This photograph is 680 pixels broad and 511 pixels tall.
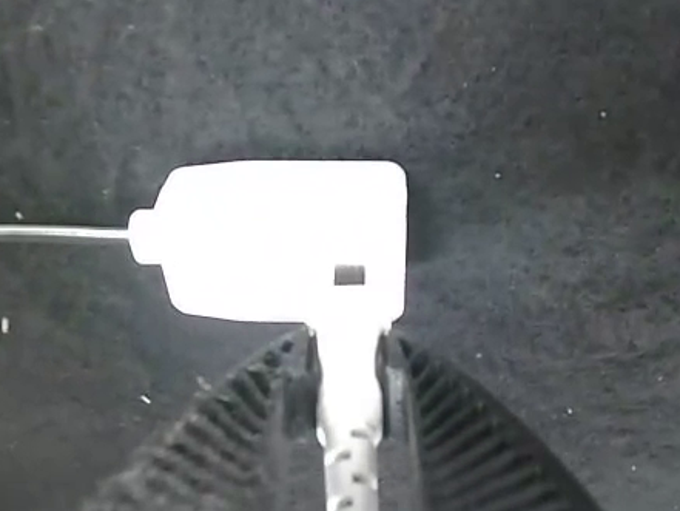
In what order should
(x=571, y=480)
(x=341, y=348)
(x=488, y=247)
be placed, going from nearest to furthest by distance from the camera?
1. (x=571, y=480)
2. (x=341, y=348)
3. (x=488, y=247)

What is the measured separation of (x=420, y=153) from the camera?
0.466 ft

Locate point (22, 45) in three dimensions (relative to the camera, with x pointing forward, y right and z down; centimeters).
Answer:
(13.4, -5.8, -3.9)

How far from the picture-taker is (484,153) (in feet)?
0.463

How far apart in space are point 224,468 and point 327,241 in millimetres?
56

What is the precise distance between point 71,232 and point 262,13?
0.066m

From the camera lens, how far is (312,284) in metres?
0.144

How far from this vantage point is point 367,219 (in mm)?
138

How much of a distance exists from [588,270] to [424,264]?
0.123ft

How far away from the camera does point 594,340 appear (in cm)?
17.0

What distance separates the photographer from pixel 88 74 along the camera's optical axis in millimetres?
136

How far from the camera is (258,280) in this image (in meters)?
0.146

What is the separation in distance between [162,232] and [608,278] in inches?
3.90

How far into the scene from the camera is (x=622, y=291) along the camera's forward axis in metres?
0.160

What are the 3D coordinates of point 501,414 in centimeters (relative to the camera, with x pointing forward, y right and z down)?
(10.5, 2.5, 2.4)

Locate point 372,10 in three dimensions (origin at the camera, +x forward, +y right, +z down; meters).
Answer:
(0.125, 0.006, -0.044)

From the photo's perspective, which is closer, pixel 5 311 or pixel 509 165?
pixel 509 165

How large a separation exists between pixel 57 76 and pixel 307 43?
48 millimetres

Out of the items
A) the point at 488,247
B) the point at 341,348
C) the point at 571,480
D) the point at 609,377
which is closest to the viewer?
the point at 571,480

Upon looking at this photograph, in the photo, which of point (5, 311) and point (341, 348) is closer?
point (341, 348)

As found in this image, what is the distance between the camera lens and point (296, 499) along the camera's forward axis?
0.215m

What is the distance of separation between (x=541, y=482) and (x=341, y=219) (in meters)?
0.066

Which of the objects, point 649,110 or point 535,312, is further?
point 535,312
